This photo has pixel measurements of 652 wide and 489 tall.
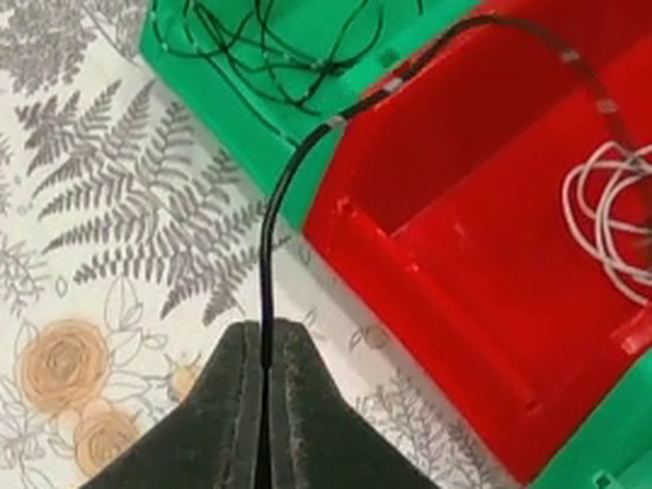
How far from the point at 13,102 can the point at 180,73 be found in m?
0.11

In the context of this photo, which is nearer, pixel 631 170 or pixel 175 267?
pixel 631 170

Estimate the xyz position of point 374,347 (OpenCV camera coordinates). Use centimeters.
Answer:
(1.8, 3.8, 36.0)

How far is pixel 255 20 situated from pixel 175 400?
0.554 feet

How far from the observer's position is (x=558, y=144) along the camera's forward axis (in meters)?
0.38

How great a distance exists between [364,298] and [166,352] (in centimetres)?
9.0

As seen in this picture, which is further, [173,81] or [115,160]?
[115,160]

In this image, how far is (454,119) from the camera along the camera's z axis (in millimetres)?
345

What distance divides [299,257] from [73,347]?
0.10m

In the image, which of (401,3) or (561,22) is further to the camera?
(401,3)

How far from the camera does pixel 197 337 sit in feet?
1.24

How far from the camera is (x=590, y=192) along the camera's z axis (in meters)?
0.37

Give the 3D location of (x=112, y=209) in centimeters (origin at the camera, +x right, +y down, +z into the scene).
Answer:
(-9.3, -1.5, 41.2)

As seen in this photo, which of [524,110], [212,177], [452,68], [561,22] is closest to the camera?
[452,68]

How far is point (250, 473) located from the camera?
0.09m

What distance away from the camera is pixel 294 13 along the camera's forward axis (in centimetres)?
42.6

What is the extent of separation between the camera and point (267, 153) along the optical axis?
1.175ft

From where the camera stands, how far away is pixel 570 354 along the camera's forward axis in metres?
0.34

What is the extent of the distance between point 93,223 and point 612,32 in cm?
22.7

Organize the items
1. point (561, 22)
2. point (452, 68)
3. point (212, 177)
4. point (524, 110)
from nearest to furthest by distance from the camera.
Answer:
1. point (452, 68)
2. point (561, 22)
3. point (524, 110)
4. point (212, 177)

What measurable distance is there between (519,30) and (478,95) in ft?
0.09

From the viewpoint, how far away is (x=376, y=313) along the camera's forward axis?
332 millimetres

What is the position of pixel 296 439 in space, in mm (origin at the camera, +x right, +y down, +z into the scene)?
(-3, 19, 96)
